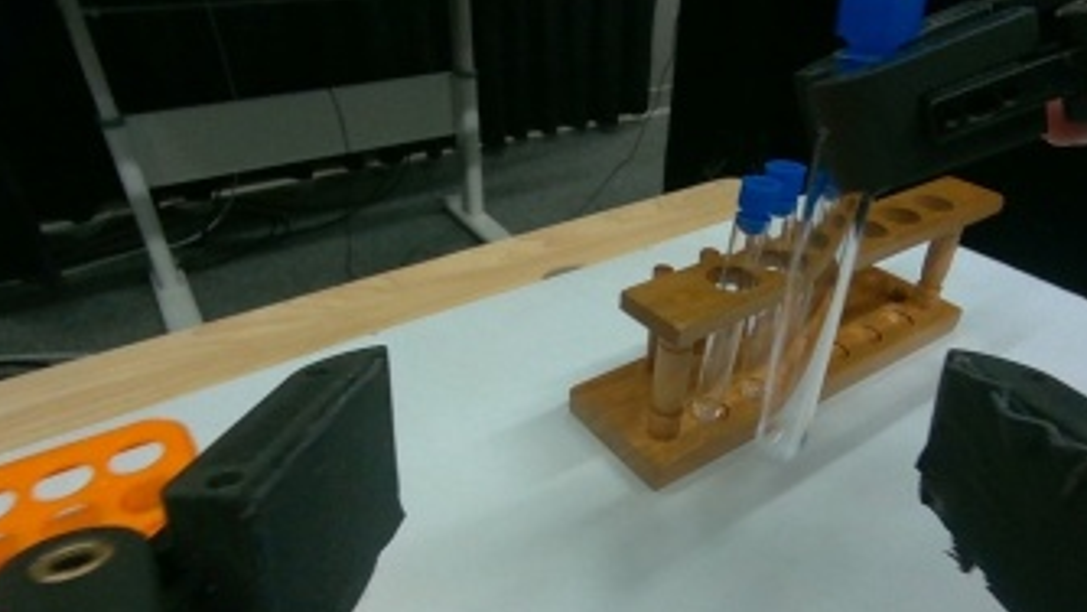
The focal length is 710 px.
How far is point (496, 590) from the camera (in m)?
0.268
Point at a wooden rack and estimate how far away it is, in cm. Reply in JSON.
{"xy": [632, 402], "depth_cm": 33.8}
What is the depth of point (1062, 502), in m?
0.072
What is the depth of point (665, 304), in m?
0.276
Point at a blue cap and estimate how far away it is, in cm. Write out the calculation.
Location: (880, 14)
Edges: (838, 19), (919, 19)
Size in pixels = 919 - 838 = 81 px
Physical size ~ 1.5 cm
Depth = focal length * physical size / size in pixels = 710 * 1.5 / 81 = 13.1 cm
